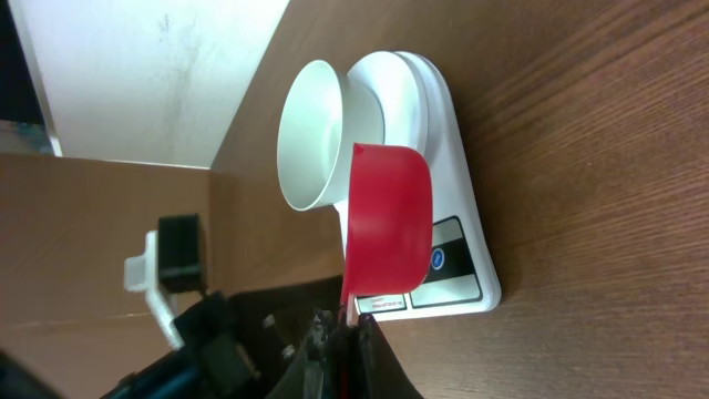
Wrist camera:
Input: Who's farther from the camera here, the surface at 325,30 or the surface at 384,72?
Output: The surface at 325,30.
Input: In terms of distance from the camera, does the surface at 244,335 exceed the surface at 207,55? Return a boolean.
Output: False
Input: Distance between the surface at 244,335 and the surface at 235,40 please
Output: 59.9 centimeters.
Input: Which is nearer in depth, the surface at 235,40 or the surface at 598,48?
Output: The surface at 598,48.
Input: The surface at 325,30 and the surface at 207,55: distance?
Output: 31.5 centimeters.
